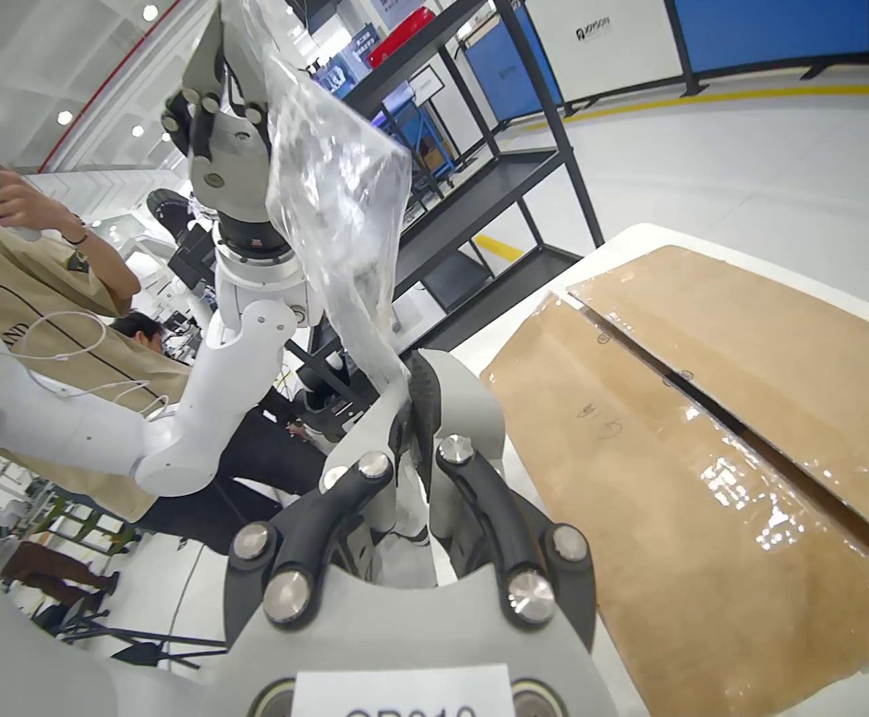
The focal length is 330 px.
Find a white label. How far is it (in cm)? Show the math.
Pixel: (459, 690)
Edge pixels: (295, 690), (510, 690)
Size in the image = 510 - 295 = 215 px
True size ~ 4.0 cm
Distance from the camera = focal length * true size / size in the image = 330 * 4.0 / 215 = 6.1 cm
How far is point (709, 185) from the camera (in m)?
1.33
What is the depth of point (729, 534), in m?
0.16
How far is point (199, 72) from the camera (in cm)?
15.8
